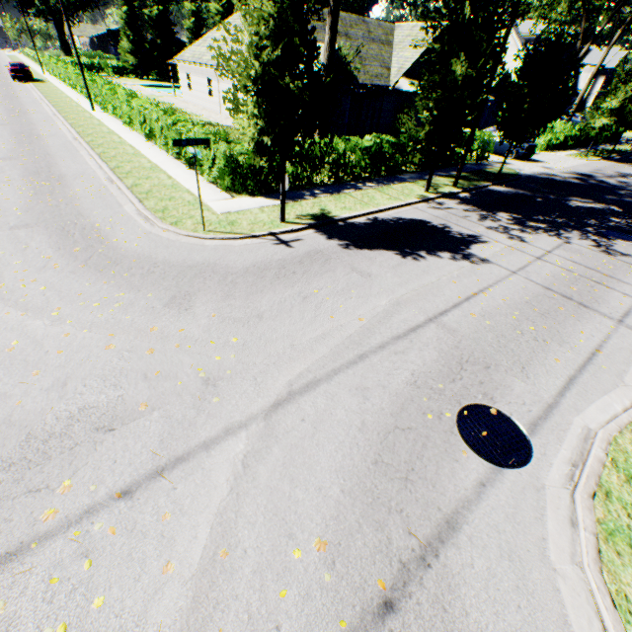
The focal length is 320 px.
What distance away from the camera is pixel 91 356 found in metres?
5.51

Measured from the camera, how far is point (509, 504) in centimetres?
419

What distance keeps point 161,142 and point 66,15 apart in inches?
541

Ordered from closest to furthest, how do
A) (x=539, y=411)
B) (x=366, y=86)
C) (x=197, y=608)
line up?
(x=197, y=608) → (x=539, y=411) → (x=366, y=86)

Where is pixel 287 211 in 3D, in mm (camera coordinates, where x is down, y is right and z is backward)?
(-3758, -1015, -11398)

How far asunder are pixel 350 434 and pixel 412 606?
2.00 m

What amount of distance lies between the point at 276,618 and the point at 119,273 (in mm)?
7398

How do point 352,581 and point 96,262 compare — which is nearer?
point 352,581

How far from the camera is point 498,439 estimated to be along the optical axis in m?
4.93

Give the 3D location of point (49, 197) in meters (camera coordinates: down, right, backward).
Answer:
(-4.01, -9.05, -10.75)

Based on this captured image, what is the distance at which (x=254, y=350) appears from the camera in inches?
236

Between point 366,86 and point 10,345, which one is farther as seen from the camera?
point 366,86

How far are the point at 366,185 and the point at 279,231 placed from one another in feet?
22.9

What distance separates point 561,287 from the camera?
894cm

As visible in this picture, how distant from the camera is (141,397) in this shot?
4973 mm

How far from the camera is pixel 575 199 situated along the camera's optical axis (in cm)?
1650

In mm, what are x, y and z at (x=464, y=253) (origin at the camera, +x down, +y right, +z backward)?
(-2023, 4795, -10195)

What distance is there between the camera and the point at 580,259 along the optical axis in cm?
1062

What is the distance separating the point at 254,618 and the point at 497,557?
280 centimetres

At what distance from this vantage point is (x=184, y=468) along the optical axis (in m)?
4.18

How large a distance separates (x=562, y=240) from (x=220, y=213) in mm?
12520

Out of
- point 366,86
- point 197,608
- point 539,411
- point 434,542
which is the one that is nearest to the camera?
point 197,608

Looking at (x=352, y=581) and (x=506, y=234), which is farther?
(x=506, y=234)
